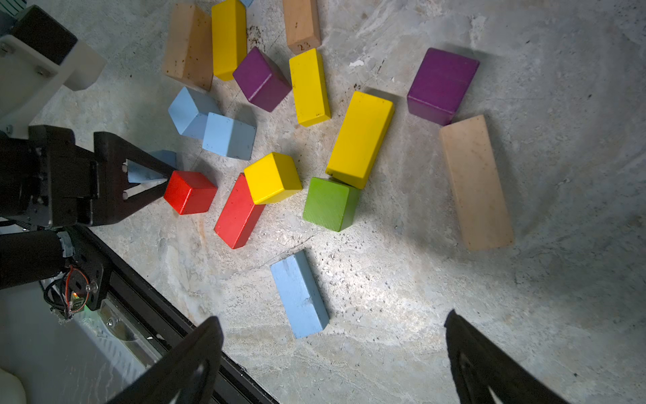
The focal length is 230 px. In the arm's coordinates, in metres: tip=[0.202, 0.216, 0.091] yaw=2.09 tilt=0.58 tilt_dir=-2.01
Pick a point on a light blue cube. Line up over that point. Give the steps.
Light blue cube: at (308, 317)
Going straight down, the gripper lands at: (369, 269)
Offset right in the picture ~ -0.047 m
Offset up in the picture ~ -0.038 m
Picture right, in the arm's axes = (cos(yaw), sin(yaw)) = (cos(2.09), sin(2.09)) = (-0.496, 0.868)
Picture up, in the arm's axes = (-sin(yaw), cos(yaw)) = (-0.868, -0.496)
Move = offset right * picture right + offset up * picture up = -0.047 * (-0.496, 0.868) + (-0.038) * (-0.868, -0.496) = (0.056, -0.022) m
New position = tip + move = (0.202, 0.216) + (0.056, -0.022) = (0.258, 0.194) m
Length of the move = sqrt(0.056**2 + (-0.022)**2) = 0.060 m
Lined up before moving (within 0.02 m)? 0.060 >= 0.02, so no
